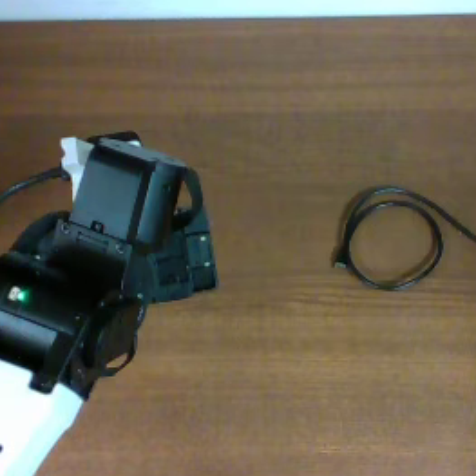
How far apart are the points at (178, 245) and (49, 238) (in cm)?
9.5
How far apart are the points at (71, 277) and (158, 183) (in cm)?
8.5
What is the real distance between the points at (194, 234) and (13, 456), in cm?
26.1
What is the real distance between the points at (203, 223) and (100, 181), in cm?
16.6
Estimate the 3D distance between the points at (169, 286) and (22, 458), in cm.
22.0
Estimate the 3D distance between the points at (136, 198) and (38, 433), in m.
0.146
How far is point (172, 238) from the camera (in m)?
0.621
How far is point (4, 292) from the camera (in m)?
0.449
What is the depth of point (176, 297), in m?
0.632
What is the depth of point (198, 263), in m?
0.648
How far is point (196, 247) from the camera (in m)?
0.645
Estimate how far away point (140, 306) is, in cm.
49.6
